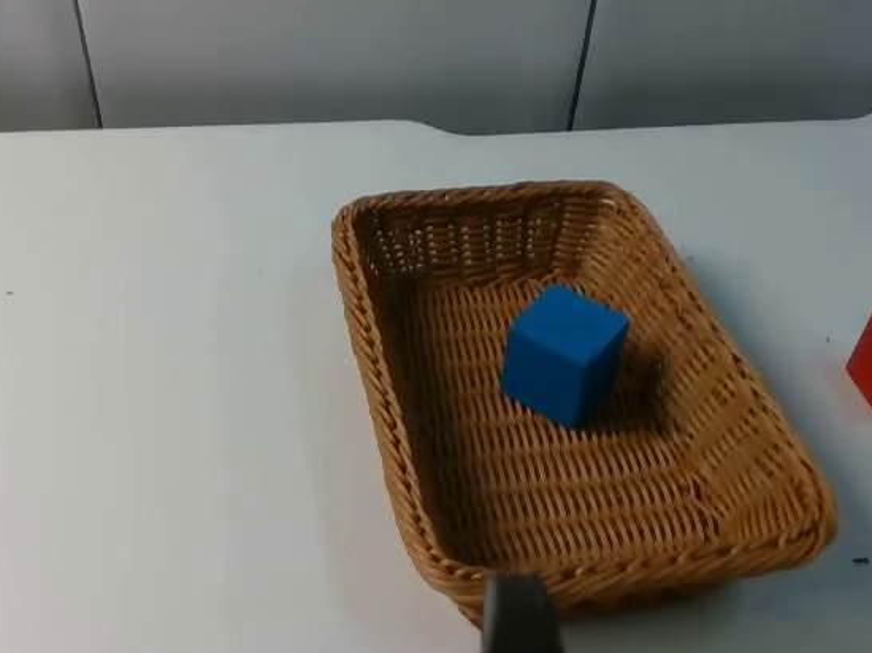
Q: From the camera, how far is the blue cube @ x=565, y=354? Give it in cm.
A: 51 centimetres
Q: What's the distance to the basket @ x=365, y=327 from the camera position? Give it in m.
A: 0.52 metres
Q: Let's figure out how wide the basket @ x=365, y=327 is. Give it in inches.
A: 8 inches
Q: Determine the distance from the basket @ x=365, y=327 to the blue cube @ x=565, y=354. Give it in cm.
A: 11 centimetres
